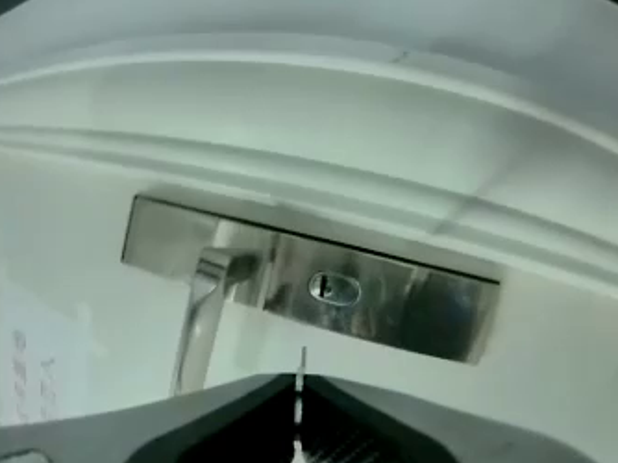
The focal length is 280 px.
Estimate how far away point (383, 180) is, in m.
0.166
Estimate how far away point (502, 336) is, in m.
0.172
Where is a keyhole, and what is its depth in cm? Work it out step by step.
Position in the image: (335, 287)
Edges: (309, 281), (360, 298)
Apparent size = √((360 − 309)² + (298 − 281)²) = 54 px
True size ≈ 3.7 cm
Depth = focal length × true size / apparent size = 280 × 3.7 / 54 = 19.2 cm
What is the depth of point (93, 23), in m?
0.211
